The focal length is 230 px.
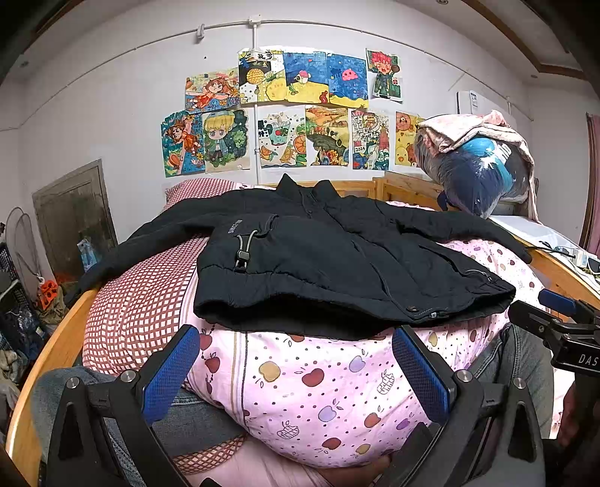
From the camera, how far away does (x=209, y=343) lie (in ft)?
0.632

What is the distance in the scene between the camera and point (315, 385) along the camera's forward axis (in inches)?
7.33

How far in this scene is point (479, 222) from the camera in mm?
477

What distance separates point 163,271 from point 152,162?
3.712 ft

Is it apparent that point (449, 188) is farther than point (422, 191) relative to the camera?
No

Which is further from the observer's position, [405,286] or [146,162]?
[146,162]

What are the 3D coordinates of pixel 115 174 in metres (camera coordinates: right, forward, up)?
(-1.115, 1.028, 0.532)

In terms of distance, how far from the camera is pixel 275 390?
17.9 cm

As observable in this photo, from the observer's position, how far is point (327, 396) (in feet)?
0.615

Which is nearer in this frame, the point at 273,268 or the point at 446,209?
the point at 273,268

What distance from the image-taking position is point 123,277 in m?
0.322

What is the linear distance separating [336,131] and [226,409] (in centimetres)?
135.3

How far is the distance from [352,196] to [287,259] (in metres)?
0.606

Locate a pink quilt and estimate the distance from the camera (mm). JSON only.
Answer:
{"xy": [319, 392], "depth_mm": 186}

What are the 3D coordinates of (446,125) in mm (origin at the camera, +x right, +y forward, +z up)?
(560, 616, 503)

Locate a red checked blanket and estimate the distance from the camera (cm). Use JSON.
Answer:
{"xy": [139, 299], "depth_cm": 26.8}

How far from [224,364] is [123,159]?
1.452 meters

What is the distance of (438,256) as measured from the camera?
37.1 centimetres

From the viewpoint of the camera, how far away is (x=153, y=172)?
3.572 feet
